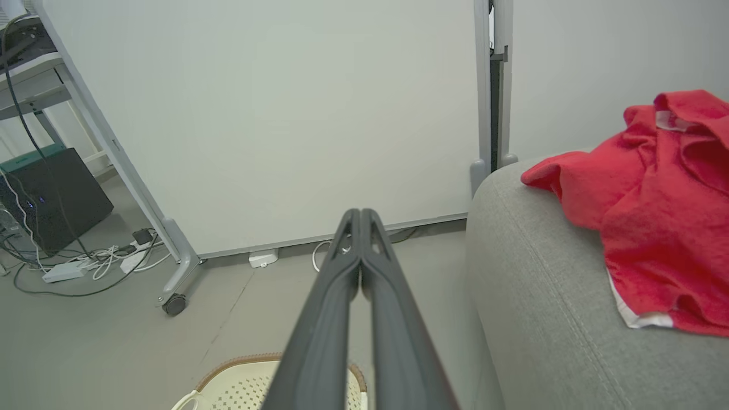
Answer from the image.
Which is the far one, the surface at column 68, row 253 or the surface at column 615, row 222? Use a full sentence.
The surface at column 68, row 253 is the more distant one.
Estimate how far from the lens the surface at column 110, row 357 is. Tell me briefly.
The surface at column 110, row 357 sits about 29.4 in away.
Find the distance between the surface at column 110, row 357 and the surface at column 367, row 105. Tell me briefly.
About 38.8 in.
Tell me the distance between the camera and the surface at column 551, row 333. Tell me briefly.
That's 9.5 in.
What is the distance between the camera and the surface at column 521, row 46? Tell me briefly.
It's about 23.4 in away.
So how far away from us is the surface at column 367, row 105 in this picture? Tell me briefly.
It's 26.7 in away.
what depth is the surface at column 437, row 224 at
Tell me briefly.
Looks like 36.5 in.
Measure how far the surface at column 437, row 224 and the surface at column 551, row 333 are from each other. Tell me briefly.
roughly 27.3 in
